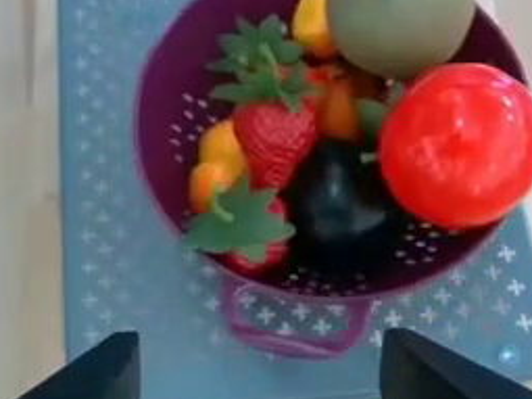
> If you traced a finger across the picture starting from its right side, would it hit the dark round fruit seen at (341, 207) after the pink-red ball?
yes
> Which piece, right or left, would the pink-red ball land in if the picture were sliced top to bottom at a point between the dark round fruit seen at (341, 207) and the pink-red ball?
right
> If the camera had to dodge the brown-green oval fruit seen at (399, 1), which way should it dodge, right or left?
left
